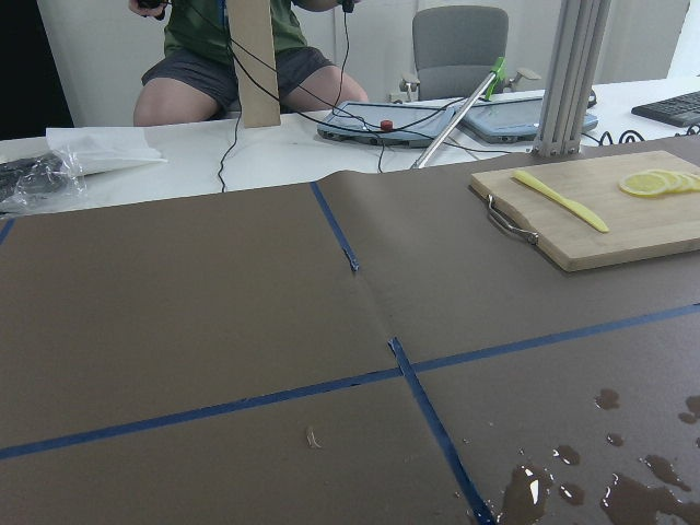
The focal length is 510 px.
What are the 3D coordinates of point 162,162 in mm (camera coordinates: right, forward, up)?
(-405, 1096, 222)

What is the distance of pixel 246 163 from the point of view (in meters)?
1.089

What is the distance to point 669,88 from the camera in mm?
1520

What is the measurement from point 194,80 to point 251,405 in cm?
126.2

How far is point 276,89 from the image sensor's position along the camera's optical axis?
48.63 inches

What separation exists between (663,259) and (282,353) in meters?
0.425

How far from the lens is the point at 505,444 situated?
36.2 cm

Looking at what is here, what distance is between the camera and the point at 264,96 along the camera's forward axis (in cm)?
123.9

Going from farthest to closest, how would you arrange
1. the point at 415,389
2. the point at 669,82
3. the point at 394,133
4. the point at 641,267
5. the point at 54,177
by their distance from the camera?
the point at 669,82 → the point at 394,133 → the point at 54,177 → the point at 641,267 → the point at 415,389

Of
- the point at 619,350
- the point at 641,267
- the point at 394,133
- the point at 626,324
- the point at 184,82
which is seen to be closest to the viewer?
the point at 619,350

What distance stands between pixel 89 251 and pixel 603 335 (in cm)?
55.5

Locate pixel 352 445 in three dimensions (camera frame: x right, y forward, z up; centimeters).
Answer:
(0.2, 36.4, -12.9)

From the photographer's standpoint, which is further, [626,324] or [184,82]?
[184,82]

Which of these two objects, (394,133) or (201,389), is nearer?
(201,389)

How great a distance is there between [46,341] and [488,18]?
7.553 feet

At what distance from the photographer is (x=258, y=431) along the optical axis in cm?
37.6

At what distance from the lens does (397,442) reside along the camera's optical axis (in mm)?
365

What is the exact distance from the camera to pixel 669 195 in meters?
0.649

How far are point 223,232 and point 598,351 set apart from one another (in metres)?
0.430

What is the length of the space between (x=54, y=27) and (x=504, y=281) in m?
2.347

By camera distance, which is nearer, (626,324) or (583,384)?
(583,384)

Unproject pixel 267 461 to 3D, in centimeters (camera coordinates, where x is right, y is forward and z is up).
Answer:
(-5.8, 35.5, -13.6)

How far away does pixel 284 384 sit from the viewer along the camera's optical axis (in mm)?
415
